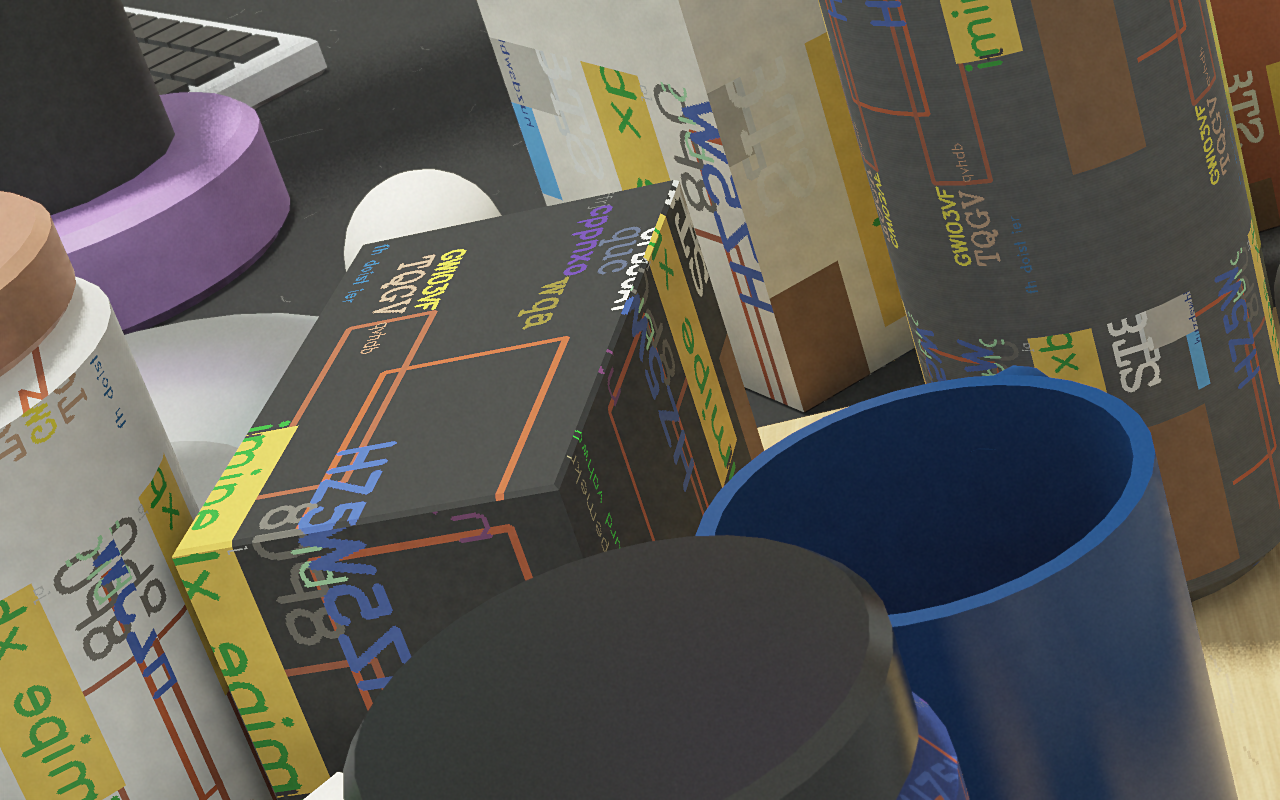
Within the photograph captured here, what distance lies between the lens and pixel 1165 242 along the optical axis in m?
0.429

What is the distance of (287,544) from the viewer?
430 millimetres

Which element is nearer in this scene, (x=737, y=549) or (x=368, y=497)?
(x=737, y=549)

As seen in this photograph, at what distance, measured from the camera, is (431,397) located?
1.509 feet

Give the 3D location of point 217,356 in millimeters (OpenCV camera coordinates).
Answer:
(-109, -11, 665)

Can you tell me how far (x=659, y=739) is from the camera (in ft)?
0.866

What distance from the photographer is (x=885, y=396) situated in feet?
1.299

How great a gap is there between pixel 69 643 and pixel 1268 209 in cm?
29.6

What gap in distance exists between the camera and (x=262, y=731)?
0.451 meters

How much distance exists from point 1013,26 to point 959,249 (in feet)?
0.138

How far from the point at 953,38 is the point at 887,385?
6.76 inches

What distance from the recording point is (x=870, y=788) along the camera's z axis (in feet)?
0.857

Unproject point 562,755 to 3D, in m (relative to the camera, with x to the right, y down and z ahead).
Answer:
(-0.008, 0.037, 0.267)

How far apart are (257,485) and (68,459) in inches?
1.50

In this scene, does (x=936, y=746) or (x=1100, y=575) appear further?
(x=1100, y=575)

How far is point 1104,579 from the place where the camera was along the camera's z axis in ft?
1.126

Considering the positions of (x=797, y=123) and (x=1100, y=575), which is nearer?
(x=1100, y=575)
